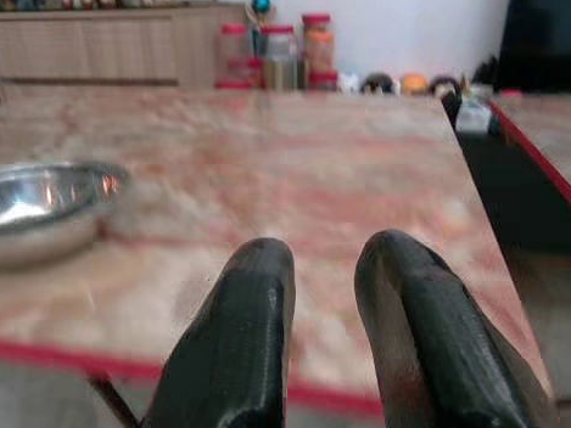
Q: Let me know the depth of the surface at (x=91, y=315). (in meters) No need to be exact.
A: 0.31 meters
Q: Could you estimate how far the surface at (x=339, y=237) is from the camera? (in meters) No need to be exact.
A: 0.41 meters
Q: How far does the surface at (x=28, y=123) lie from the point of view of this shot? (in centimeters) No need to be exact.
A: 85 centimeters
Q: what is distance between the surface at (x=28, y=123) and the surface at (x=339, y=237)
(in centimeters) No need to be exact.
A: 67 centimeters
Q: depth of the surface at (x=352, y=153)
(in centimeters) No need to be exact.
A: 63 centimeters
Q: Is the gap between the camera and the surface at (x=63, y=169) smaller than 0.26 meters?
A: No
